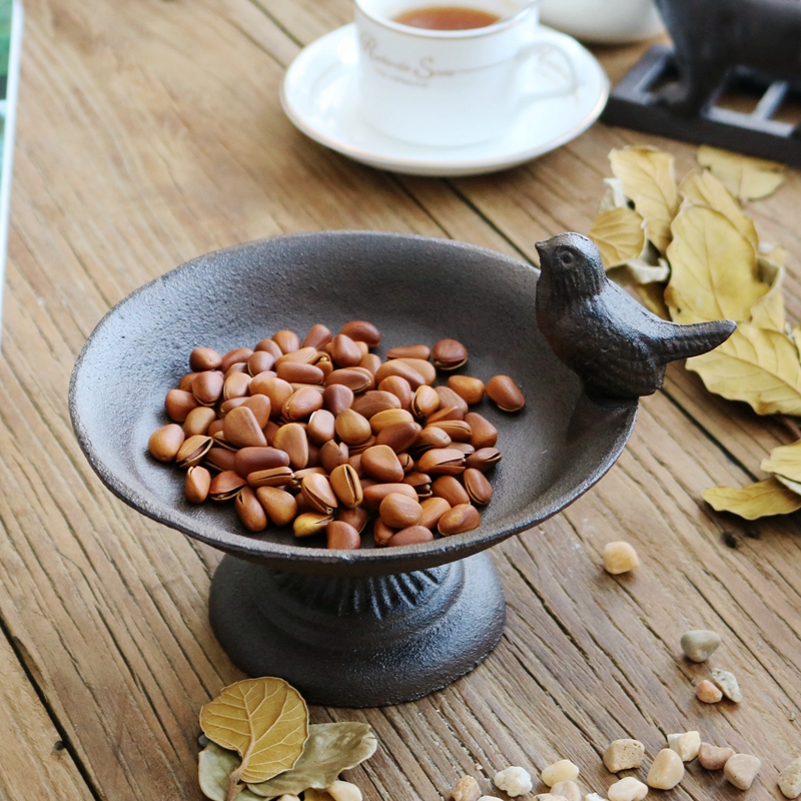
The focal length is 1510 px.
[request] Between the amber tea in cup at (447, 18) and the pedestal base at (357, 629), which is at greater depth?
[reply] The amber tea in cup is the more distant one.
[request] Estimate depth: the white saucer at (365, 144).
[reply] Maybe 0.655 m.
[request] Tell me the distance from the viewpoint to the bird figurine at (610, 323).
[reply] The camera is 0.463 m from the bird figurine at (610, 323).
